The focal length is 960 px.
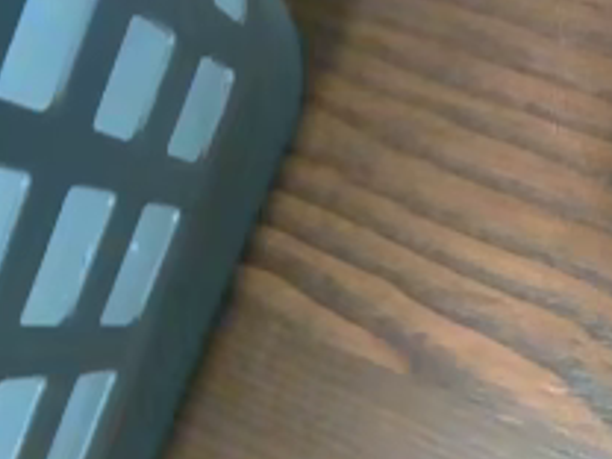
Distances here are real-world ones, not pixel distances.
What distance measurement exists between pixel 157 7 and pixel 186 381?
101 millimetres

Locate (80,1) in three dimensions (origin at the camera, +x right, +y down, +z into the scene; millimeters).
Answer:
(-32, -34, 158)

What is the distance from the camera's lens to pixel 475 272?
22.1cm

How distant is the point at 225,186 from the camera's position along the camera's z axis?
0.725ft

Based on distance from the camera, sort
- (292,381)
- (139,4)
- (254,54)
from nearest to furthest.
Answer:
1. (139,4)
2. (254,54)
3. (292,381)

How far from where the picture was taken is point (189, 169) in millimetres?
201

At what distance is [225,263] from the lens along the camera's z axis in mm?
238

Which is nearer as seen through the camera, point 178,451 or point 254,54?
point 254,54

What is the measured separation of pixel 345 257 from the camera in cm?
23.7

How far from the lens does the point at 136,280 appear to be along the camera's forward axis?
197mm

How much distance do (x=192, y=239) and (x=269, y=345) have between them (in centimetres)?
4.1

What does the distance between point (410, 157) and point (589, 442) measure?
8.0cm

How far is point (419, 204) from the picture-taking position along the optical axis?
0.230 meters

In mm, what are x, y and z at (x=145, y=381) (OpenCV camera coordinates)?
(-33, 33, 220)

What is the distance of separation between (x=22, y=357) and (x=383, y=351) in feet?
0.276

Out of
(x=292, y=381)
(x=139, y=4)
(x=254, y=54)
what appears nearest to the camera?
(x=139, y=4)

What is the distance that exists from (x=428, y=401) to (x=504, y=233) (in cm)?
4.3

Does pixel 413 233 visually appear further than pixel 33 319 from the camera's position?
Yes

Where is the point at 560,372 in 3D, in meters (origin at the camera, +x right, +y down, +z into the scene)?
(0.056, 0.032, 0.208)

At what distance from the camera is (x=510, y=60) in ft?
0.737

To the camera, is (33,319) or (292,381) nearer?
(33,319)

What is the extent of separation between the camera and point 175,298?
21.8 centimetres
